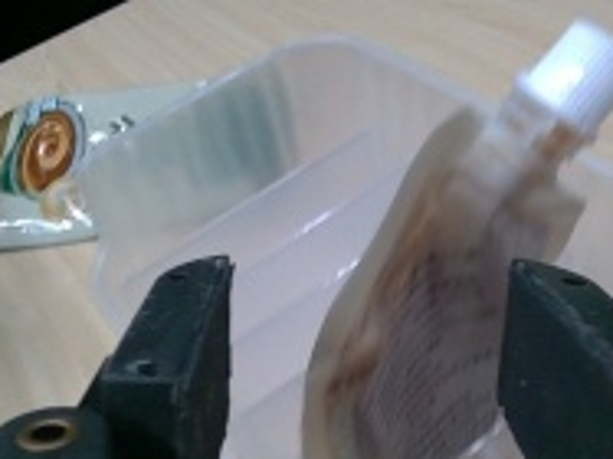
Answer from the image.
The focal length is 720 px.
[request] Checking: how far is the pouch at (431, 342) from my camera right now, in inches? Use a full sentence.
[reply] The pouch at (431, 342) sits 6.6 in from the camera.
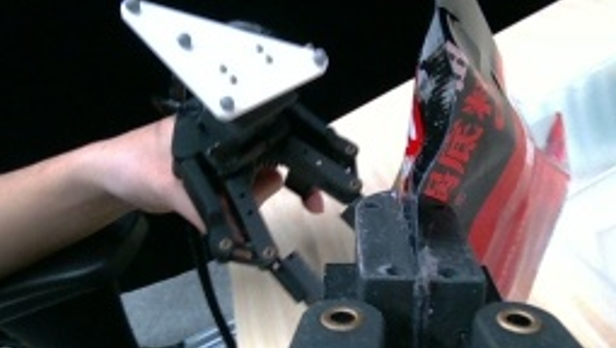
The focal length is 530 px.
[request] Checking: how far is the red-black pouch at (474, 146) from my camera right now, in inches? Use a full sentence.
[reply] The red-black pouch at (474, 146) sits 4.1 in from the camera.
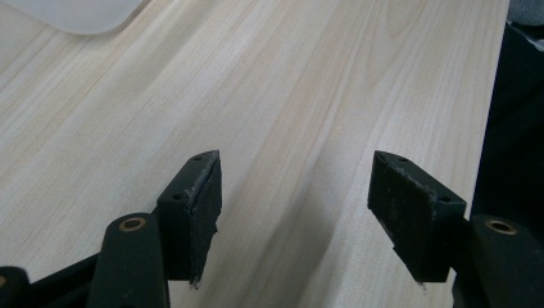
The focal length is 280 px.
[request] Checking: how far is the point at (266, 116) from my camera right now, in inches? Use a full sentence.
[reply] The point at (266, 116) sits 5.5 in from the camera.
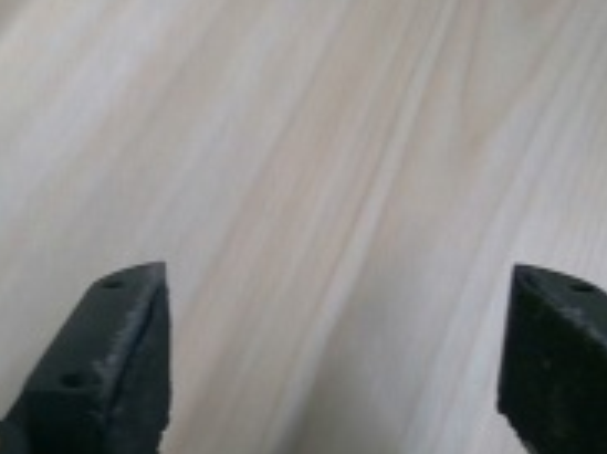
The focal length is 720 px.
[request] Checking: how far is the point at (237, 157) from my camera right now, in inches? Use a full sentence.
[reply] The point at (237, 157) sits 5.8 in from the camera.
